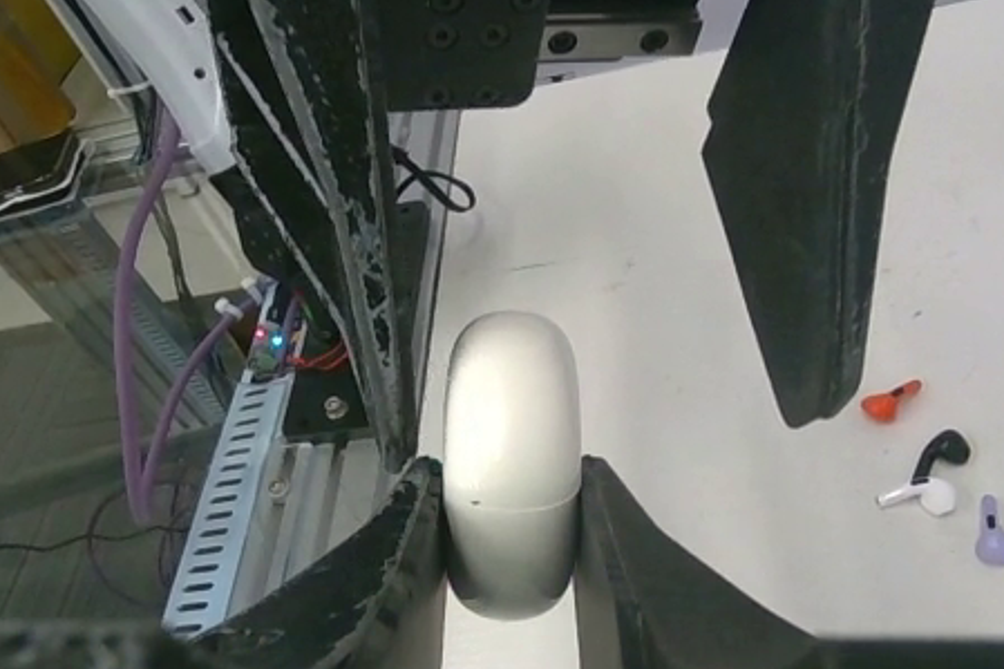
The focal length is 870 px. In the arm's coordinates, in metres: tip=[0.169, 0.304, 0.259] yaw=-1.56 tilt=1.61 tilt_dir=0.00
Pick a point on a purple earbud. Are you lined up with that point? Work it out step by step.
Purple earbud: pixel (998, 551)
Spot straight below the gripper: (514, 476)
Gap right in the picture ≈ 0.145 m
Gap up in the picture ≈ 0.096 m (as if seen from straight overhead; perspective puts the point's pixel below the landing spot)
Picture right, in the arm's axes = (cos(yaw), sin(yaw)) = (cos(-1.56), sin(-1.56)) = (0.011, -1.000)
Picture up, in the arm's axes = (-sin(yaw), cos(yaw)) = (1.000, 0.011)
Move = gap right * picture right + gap up * picture up = 0.145 * (0.011, -1.000) + 0.096 * (1.000, 0.011) = (0.098, -0.144) m
Target = tip + move = (0.169, 0.304) + (0.098, -0.144) = (0.267, 0.160) m
Length of the move = sqrt(0.098^2 + (-0.144)^2) = 0.174 m
Lined up (within 0.02 m)? 0.174 >= 0.02, so no
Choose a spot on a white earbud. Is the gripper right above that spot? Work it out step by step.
White earbud: pixel (933, 491)
Spot straight below the gripper: (514, 476)
Gap right in the picture ≈ 0.129 m
Gap up in the picture ≈ 0.128 m
Picture right, in the arm's axes = (cos(yaw), sin(yaw)) = (cos(-1.56), sin(-1.56)) = (0.011, -1.000)
Picture up, in the arm's axes = (-sin(yaw), cos(yaw)) = (1.000, 0.011)
Move = gap right * picture right + gap up * picture up = 0.129 * (0.011, -1.000) + 0.128 * (1.000, 0.011) = (0.129, -0.128) m
Target = tip + move = (0.169, 0.304) + (0.129, -0.128) = (0.298, 0.176) m
Length of the move = sqrt(0.129^2 + (-0.128)^2) = 0.182 m
Lined up (within 0.02 m)? 0.182 >= 0.02, so no
